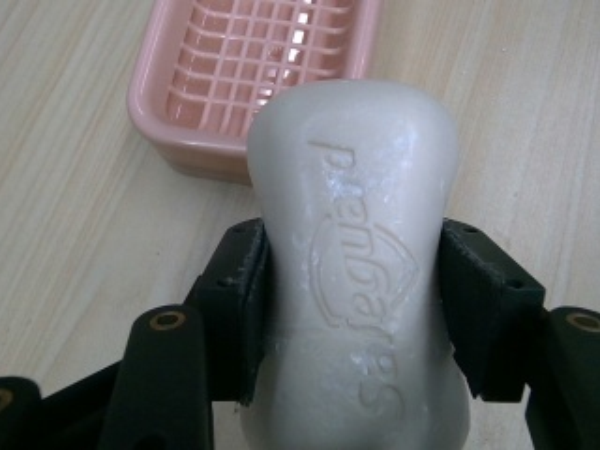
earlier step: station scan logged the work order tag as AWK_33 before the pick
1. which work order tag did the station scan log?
AWK_33
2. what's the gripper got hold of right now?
a white bar of soap
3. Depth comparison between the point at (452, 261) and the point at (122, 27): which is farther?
The point at (122, 27)
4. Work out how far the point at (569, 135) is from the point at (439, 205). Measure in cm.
12.7 cm
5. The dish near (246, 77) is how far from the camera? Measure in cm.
17.0 cm
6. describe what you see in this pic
A black gripper holds a white Safeguard soap bar above a light wood-grain surface, with a pink plastic basket-like dish behind it.
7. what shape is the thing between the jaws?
rounded bar, narrower in the middle
